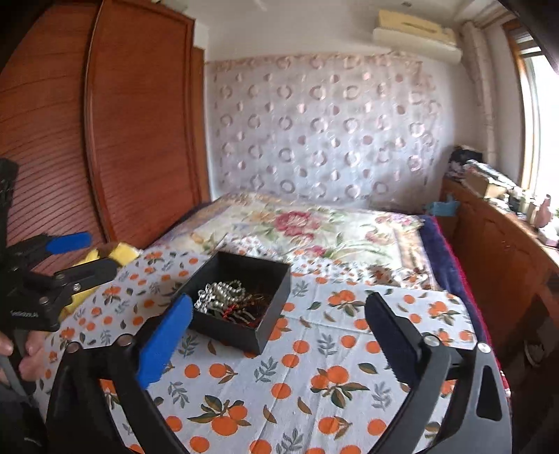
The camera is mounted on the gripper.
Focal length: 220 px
From this vantage point, how far off is point column 96, row 223?
Options: 3.08 meters | 0.33 meters | 1.46 meters | 0.69 meters
0.69 meters
which is deeper point column 104, row 319 or point column 395, row 326
Options: point column 104, row 319 | point column 395, row 326
point column 104, row 319
how far is point column 288, row 322 from point column 104, row 319 in real life
Options: 0.31 meters | 0.09 meters | 0.17 meters | 0.05 meters
0.31 meters
Has point column 288, row 322 got more than 0.6 meters of space between it and the camera?
Options: No | Yes
No
